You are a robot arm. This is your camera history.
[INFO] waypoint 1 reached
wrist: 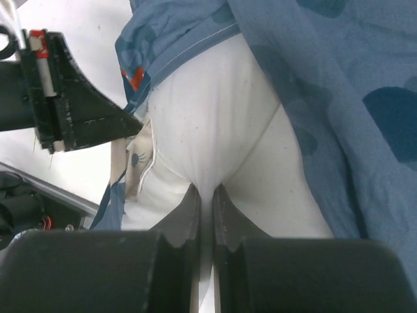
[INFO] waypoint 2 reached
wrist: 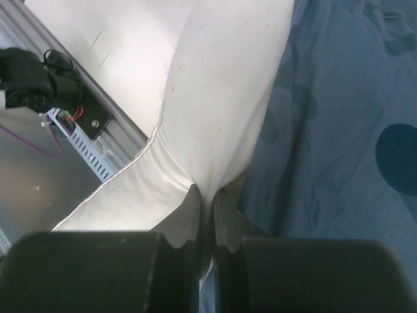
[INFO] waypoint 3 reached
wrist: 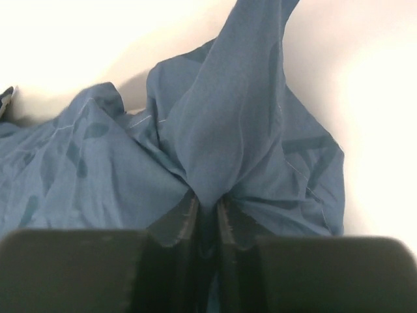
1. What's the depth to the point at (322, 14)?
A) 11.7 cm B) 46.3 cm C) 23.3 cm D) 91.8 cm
C
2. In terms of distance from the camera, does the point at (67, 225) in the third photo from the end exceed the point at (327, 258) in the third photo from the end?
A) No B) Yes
B
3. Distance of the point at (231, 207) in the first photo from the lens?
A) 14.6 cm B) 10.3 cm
B
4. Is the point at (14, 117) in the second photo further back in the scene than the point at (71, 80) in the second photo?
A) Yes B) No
A
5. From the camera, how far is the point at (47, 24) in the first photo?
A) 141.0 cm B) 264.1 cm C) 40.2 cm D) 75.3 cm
C
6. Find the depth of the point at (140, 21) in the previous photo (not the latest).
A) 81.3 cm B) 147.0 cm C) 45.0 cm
C
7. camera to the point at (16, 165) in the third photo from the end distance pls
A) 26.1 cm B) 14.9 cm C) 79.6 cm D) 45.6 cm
D
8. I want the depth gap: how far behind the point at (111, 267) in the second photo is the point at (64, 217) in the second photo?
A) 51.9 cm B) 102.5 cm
A
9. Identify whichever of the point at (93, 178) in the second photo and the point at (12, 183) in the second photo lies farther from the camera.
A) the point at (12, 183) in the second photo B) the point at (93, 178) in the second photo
A
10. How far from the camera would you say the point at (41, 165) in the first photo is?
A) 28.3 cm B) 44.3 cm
B
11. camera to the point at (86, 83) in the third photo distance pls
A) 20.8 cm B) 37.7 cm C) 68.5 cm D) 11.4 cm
B
